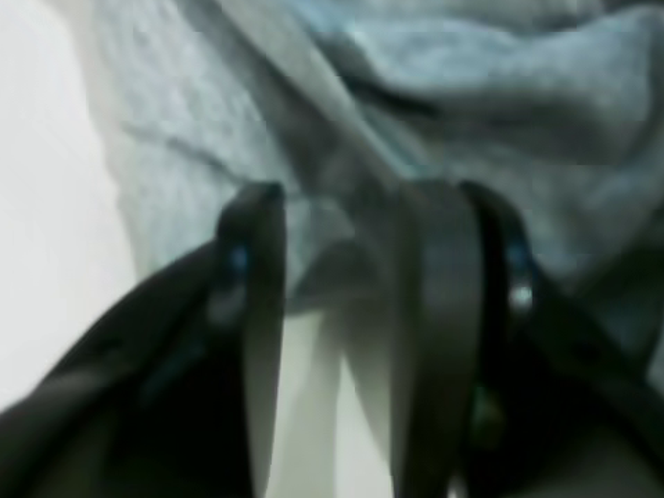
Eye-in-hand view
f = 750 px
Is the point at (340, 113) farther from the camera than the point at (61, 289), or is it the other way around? The point at (61, 289) sits farther back.
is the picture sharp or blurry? pretty blurry
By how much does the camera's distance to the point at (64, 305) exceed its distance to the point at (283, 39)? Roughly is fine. Estimated 24 mm.
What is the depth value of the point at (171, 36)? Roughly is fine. Estimated at 125 mm.
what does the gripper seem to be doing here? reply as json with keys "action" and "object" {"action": "grasping or handling", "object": "grey-blue cloth"}
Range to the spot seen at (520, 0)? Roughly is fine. Roughly 143 mm from the viewpoint.
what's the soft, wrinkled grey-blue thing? a piece of fabric or clothing
